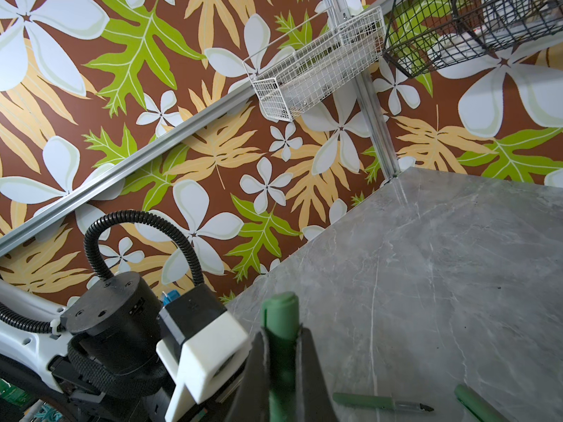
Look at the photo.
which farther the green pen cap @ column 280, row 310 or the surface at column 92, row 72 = the surface at column 92, row 72
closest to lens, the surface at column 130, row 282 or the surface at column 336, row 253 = the surface at column 130, row 282
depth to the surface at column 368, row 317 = 41 cm
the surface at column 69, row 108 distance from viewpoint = 48 cm
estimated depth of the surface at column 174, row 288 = 65 cm
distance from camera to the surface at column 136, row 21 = 48 cm
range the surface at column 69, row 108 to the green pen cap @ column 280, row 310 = 63 cm
